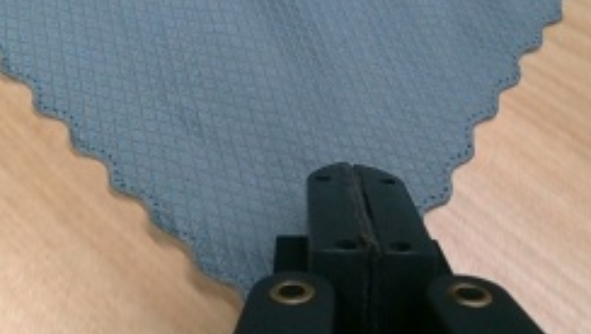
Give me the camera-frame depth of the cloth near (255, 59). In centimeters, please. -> 13.3 centimeters
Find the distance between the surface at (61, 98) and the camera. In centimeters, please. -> 12.4 centimeters
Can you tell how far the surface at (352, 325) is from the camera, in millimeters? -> 79 millimeters
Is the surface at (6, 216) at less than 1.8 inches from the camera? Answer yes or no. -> no
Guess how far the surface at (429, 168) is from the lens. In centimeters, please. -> 12.3 centimeters
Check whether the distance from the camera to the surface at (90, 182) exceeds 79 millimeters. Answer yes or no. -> yes
